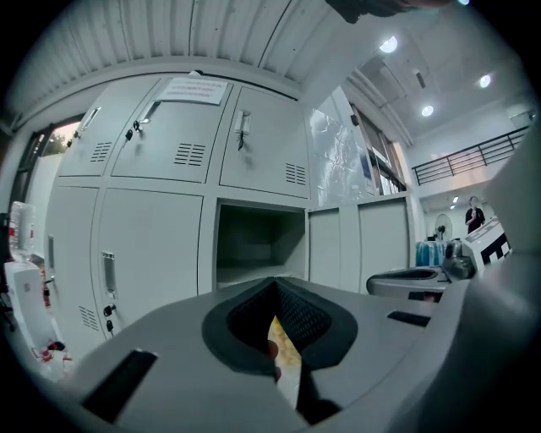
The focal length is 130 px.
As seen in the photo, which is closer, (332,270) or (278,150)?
(332,270)

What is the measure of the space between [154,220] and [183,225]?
0.218ft

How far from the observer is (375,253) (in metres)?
0.217

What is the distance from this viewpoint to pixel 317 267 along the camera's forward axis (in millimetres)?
322

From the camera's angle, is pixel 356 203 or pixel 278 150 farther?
pixel 278 150

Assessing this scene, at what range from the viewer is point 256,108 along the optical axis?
34.7cm

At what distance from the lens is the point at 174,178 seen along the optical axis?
0.772 ft

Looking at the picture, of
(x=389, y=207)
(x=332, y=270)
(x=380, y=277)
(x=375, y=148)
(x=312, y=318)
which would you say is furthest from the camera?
(x=375, y=148)

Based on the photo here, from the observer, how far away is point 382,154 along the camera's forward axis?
2683 mm

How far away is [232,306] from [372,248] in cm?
28.7

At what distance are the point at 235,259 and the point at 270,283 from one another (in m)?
0.588

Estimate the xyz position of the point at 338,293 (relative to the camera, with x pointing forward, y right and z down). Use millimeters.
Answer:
(69, 43, 50)

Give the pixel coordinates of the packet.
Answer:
(282, 342)

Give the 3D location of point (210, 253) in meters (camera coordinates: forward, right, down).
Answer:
(0.246, -0.126, 0.077)

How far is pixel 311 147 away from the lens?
0.412 meters

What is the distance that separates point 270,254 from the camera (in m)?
0.711

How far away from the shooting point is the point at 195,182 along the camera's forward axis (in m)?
0.253

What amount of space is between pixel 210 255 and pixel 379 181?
3.263 metres
